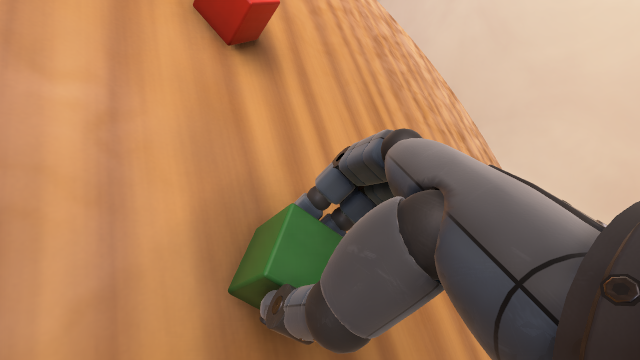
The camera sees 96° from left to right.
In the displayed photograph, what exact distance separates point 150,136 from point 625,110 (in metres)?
0.96

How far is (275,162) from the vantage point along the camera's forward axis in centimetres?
21.0

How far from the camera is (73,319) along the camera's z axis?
0.350 ft

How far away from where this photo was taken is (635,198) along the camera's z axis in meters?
0.66

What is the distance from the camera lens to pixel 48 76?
0.14 meters

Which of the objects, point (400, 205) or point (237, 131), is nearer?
point (400, 205)

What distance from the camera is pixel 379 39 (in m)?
0.51

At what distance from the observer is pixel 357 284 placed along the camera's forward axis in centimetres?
7.5

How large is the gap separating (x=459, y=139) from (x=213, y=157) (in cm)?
49.2

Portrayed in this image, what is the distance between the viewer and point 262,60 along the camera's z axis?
258 mm

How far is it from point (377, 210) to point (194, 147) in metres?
0.13

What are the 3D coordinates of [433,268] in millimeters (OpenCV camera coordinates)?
(27, 21, 68)

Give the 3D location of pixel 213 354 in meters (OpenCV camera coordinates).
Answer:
(-0.048, 0.078, 0.130)

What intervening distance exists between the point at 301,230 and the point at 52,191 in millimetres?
107

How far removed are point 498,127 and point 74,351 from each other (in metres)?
1.00

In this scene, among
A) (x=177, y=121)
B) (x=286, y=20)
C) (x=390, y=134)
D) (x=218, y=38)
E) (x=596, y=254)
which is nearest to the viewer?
(x=596, y=254)

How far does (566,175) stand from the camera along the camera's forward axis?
2.439ft

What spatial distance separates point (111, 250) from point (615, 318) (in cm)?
15.4

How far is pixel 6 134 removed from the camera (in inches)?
4.69

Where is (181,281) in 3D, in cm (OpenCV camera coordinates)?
(-6.5, 4.8, 13.5)

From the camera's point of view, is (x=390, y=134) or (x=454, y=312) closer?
(x=390, y=134)

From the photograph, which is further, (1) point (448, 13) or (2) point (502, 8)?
(1) point (448, 13)

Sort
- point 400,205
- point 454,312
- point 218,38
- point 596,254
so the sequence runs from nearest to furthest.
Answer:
point 596,254 < point 400,205 < point 218,38 < point 454,312
